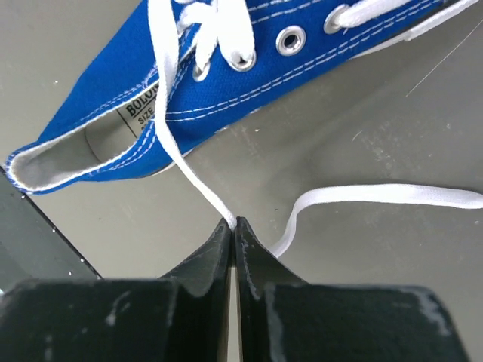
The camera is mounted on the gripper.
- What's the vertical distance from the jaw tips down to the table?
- 4.1 cm
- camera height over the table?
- 16.7 cm
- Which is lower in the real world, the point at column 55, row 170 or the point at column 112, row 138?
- the point at column 112, row 138
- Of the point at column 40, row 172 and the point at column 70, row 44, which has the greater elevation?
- the point at column 40, row 172
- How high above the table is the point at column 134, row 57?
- 3.9 cm
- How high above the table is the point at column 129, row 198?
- 0.0 cm
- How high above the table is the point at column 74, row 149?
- 4.2 cm
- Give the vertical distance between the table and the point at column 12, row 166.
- 7.8 cm
